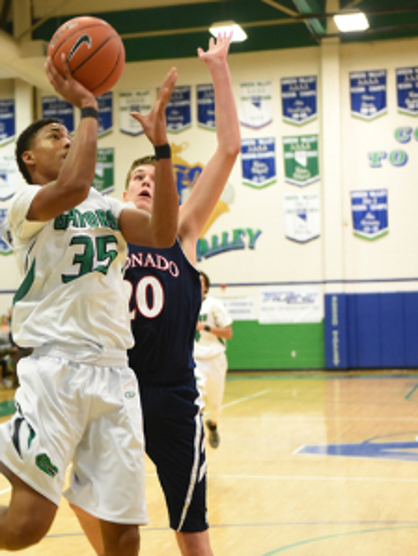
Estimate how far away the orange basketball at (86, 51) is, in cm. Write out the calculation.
Endpoints: (57, 28), (121, 73)
True span ≈ 25.0 cm
Span in pixels = √((121 − 57)² + (73 − 28)²) = 78 px
Focal length ≈ 940 px
Distance = focal length × true span / span in pixels = 940 × 25.0 / 78 = 301.3 cm
